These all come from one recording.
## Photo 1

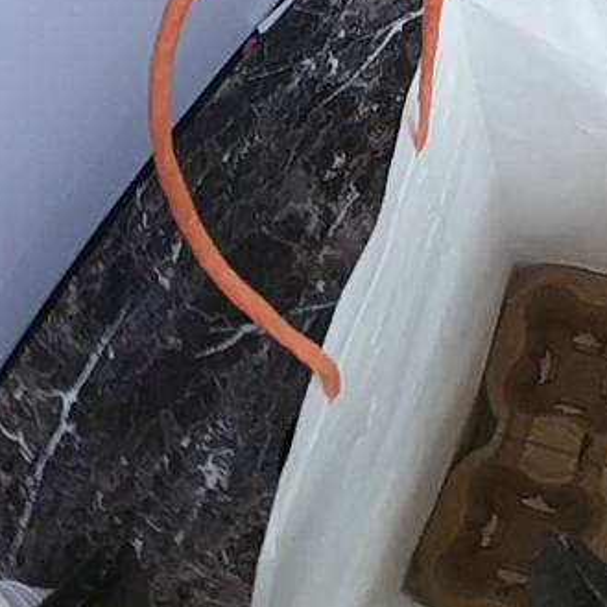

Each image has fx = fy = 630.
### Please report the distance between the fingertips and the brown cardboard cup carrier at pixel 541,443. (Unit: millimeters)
275

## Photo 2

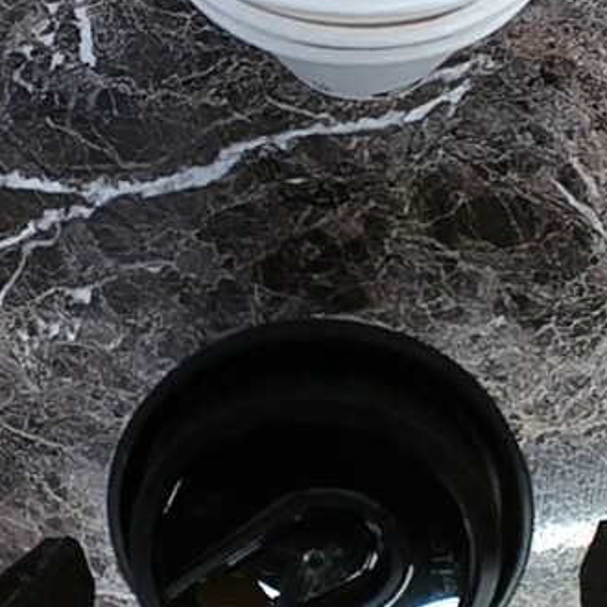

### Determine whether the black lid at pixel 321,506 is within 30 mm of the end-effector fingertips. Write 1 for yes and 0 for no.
1

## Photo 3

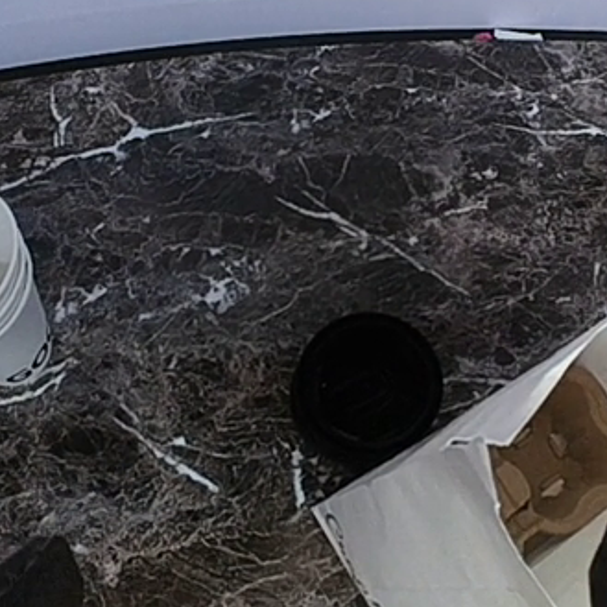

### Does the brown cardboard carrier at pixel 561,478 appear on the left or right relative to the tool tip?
right

